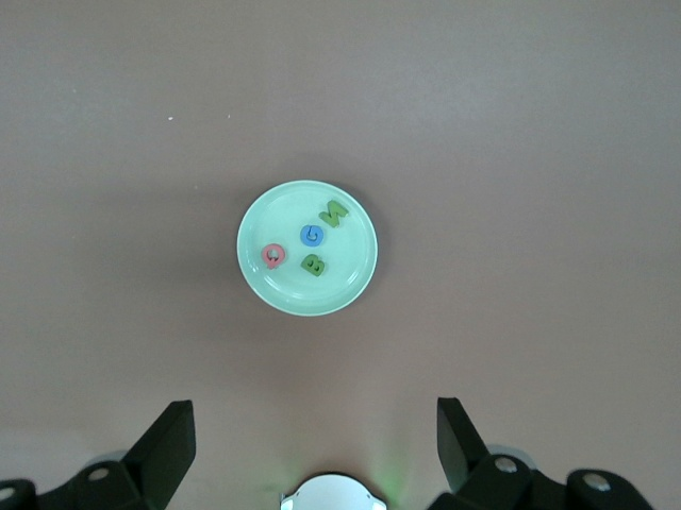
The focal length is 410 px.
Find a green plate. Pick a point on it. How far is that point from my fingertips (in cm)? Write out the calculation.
Where the fingertips would meet: pixel (315, 406), depth ~ 16.4 cm
Green plate: pixel (315, 231), depth ~ 59.4 cm
Ahead = object depth - fingertip depth = 59.4 - 16.4 = 43.0 cm
Right of the fingertips ~ -2.8 cm
Down from the fingertips ~ -9.7 cm
Distance = sqrt(ahead**2 + right**2 + down**2) = sqrt(43.0**2 + (-2.8)**2 + (-9.7)**2) = 44.2 cm
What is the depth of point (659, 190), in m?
0.56
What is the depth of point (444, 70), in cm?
53.2
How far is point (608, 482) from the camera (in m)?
0.09
